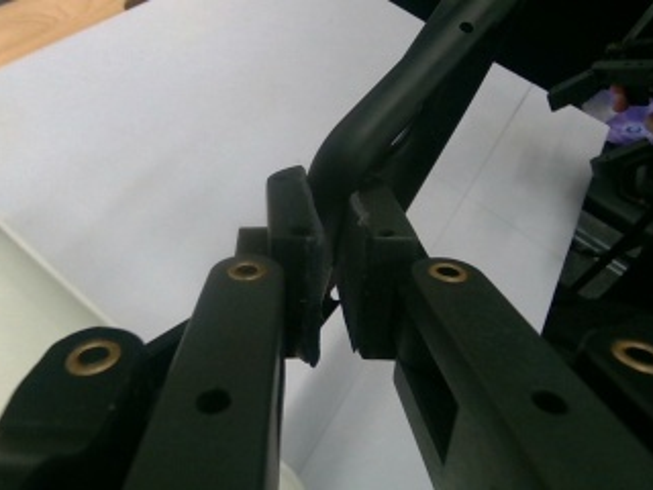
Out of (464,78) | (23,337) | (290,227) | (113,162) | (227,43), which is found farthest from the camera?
(227,43)

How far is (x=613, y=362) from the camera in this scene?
2.60 inches

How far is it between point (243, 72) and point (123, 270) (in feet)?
0.815

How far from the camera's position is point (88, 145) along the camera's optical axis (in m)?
0.345

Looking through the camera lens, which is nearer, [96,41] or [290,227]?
[290,227]

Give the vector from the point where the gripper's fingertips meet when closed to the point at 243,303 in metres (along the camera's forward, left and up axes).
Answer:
(-0.035, 0.010, -0.014)

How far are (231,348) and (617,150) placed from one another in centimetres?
40.2

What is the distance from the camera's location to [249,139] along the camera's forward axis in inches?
15.65

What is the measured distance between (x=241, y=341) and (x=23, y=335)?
0.261 m

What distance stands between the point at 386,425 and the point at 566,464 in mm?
267

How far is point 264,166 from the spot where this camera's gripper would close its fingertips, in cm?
29.1

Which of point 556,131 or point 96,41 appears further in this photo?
point 556,131

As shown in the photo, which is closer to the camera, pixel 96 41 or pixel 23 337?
pixel 23 337

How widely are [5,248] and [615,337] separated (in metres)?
0.270

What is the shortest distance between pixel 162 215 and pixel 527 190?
36.1 centimetres

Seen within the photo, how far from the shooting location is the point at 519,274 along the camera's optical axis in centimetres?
40.5

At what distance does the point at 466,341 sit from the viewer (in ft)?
0.216

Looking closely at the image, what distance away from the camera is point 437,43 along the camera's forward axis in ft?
0.360

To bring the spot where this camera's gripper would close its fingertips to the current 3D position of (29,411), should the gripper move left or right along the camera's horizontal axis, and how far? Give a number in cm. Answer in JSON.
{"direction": "left", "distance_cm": 3.3}

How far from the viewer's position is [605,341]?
0.228 feet

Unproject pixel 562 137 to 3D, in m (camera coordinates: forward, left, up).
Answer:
(0.542, -0.276, 0.126)

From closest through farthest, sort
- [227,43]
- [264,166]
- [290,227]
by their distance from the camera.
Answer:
1. [290,227]
2. [264,166]
3. [227,43]

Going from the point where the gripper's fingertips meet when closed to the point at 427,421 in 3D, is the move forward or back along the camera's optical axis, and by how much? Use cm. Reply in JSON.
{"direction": "back", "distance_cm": 2.9}

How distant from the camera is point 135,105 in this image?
0.381m

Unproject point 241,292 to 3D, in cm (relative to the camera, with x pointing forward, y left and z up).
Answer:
(7.5, 1.5, -0.8)

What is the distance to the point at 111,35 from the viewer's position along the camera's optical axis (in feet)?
1.370

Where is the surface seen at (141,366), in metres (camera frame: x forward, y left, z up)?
(0.064, 0.028, -0.018)
